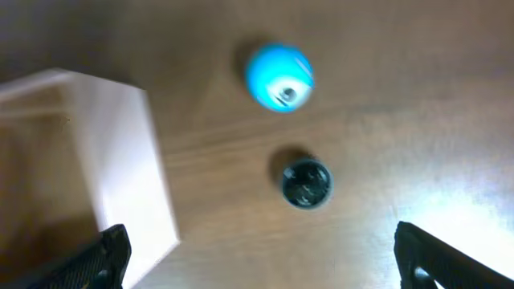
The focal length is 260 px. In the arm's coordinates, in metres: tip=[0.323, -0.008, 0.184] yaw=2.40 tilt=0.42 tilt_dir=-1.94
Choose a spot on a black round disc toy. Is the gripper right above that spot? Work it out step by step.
Black round disc toy: at (307, 180)
Spot straight below the gripper: (282, 172)
Error right in the picture ~ 0.025 m
Error up in the picture ~ -0.006 m
Picture right, in the arm's axes = (cos(yaw), sin(yaw)) = (cos(2.40), sin(2.40)) = (-0.737, 0.675)
Picture up, in the arm's axes = (-sin(yaw), cos(yaw)) = (-0.675, -0.737)
Move = error right * picture right + error up * picture up = 0.025 * (-0.737, 0.675) + (-0.006) * (-0.675, -0.737) = (-0.014, 0.021) m
Target = tip + move = (0.323, -0.008) + (-0.014, 0.021) = (0.309, 0.013) m
Length of the move = sqrt((-0.014)**2 + 0.021**2) = 0.025 m
Lined up (within 0.02 m)? 0.025 >= 0.02, so no
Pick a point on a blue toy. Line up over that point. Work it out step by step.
Blue toy: at (279, 69)
Spot straight below the gripper: (282, 172)
Error right in the picture ~ -0.002 m
Error up in the picture ~ 0.094 m
Picture right, in the arm's axes = (cos(yaw), sin(yaw)) = (cos(2.40), sin(2.40)) = (-0.737, 0.675)
Picture up, in the arm's axes = (-sin(yaw), cos(yaw)) = (-0.675, -0.737)
Move = error right * picture right + error up * picture up = -0.002 * (-0.737, 0.675) + 0.094 * (-0.675, -0.737) = (-0.062, -0.071) m
Target = tip + move = (0.323, -0.008) + (-0.062, -0.071) = (0.261, -0.079) m
Length of the move = sqrt((-0.062)**2 + (-0.071)**2) = 0.094 m
Lined up before moving (within 0.02 m)? 0.094 >= 0.02, so no
